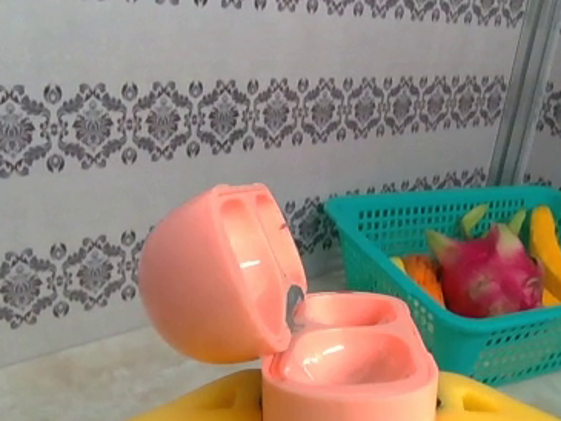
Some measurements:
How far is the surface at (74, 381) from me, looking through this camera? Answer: Its depth is about 0.524 metres.
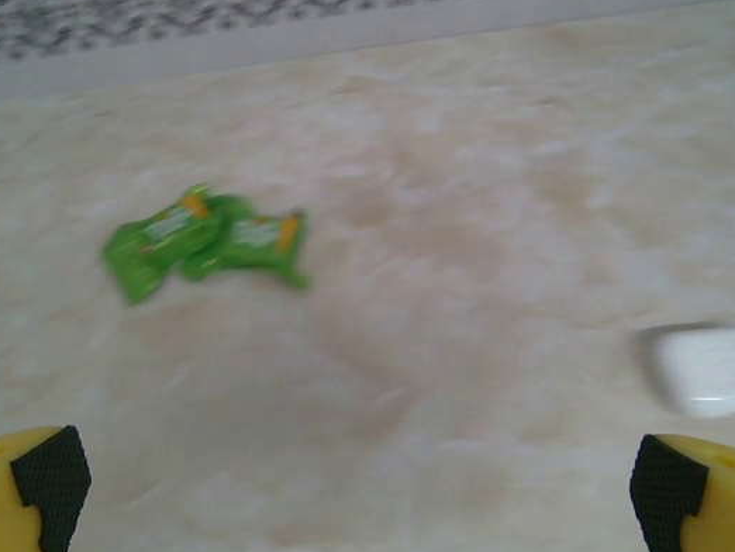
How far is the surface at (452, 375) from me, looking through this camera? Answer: Its depth is about 0.298 metres.
